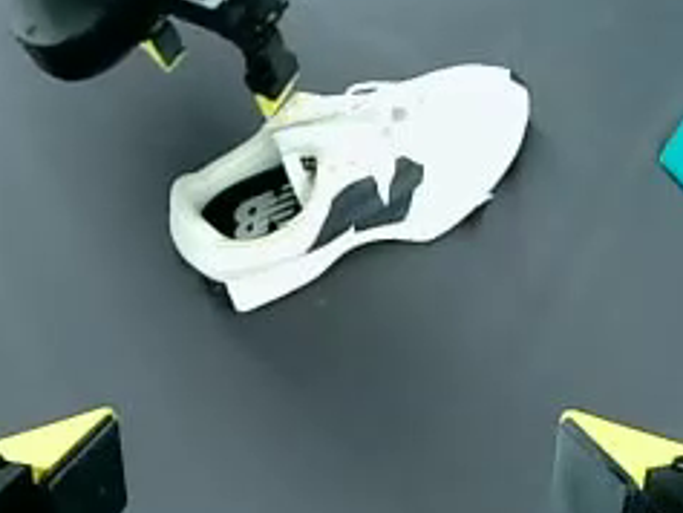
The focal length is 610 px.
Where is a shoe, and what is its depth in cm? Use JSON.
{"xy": [355, 177], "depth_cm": 40.6}
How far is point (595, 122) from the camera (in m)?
0.487
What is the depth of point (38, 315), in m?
0.483
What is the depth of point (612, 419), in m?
0.391
